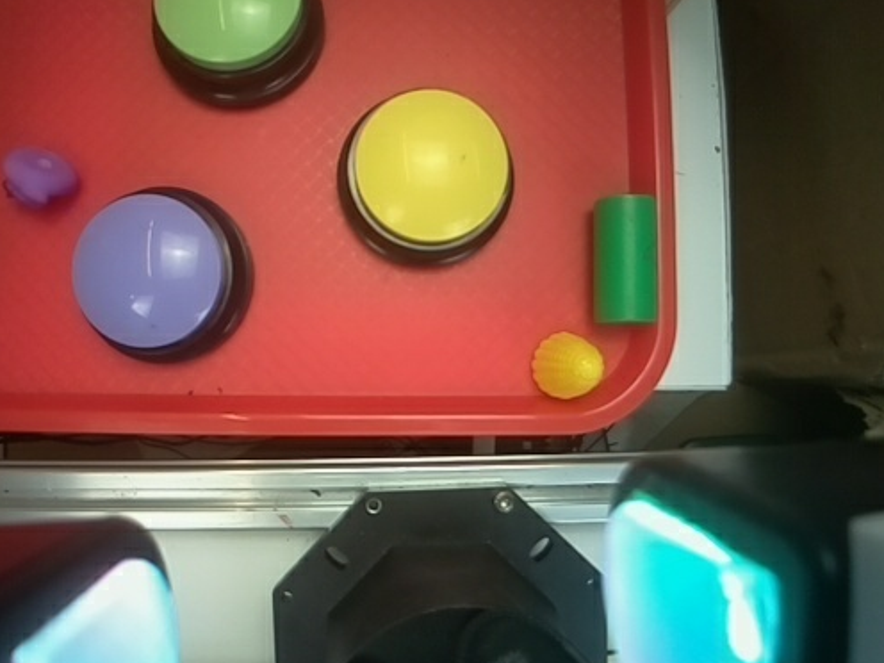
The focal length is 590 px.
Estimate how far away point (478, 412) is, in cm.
29.6
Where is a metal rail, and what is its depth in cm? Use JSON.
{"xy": [264, 485], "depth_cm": 29.5}
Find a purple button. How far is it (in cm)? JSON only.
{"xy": [155, 273], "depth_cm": 27.0}
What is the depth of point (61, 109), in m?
0.303
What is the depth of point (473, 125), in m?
0.276
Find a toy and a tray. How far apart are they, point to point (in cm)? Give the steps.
Toy: pixel (36, 177), depth ~ 27.9 cm
Tray: pixel (300, 378), depth ~ 30.3 cm
Gap in the image plane ~ 16.2 cm
Depth gap = 30.3 - 27.9 = 2.4 cm
Straight-line distance = sqrt(gap in the image plane**2 + depth gap**2) = sqrt(16.2**2 + 2.4**2) = 16.4 cm
